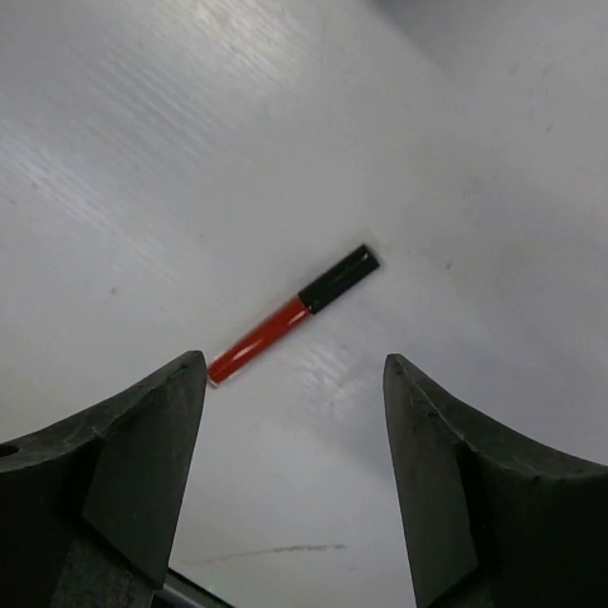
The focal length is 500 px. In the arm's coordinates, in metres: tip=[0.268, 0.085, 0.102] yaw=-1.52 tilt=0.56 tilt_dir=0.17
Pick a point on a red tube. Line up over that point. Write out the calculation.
Red tube: at (293, 313)
Spot straight below the gripper: (312, 286)
Offset right in the image ≈ -0.009 m
Offset up in the image ≈ -0.014 m
Image right, in the arm's axes = (cos(yaw), sin(yaw)) = (cos(-1.52), sin(-1.52)) = (0.051, -0.999)
Image up, in the arm's axes = (-sin(yaw), cos(yaw)) = (0.999, 0.051)
Move = offset right × image right + offset up × image up = -0.009 × (0.051, -0.999) + (-0.014) × (0.999, 0.051) = (-0.014, 0.008) m
Goal = tip + move = (0.268, 0.085) + (-0.014, 0.008) = (0.254, 0.093) m
Length of the move = √((-0.014)² + 0.008²) = 0.016 m
Lined up already (within 0.02 m)? 0.016 < 0.02, so yes
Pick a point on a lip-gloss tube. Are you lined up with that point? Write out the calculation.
Lip-gloss tube: at (360, 262)
Spot straight below the gripper: (312, 286)
Offset right in the image ≈ 0.021 m
Offset up in the image ≈ 0.011 m
Image right, in the arm's axes = (cos(yaw), sin(yaw)) = (cos(-1.52), sin(-1.52)) = (0.051, -0.999)
Image up, in the arm's axes = (-sin(yaw), cos(yaw)) = (0.999, 0.051)
Move = offset right × image right + offset up × image up = 0.021 × (0.051, -0.999) + 0.011 × (0.999, 0.051) = (0.012, -0.020) m
Goal = tip + move = (0.268, 0.085) + (0.012, -0.020) = (0.280, 0.065) m
Length of the move = √(0.012² + (-0.020)²) = 0.023 m
Lined up (within 0.02 m)? 0.023 ≥ 0.02, so no
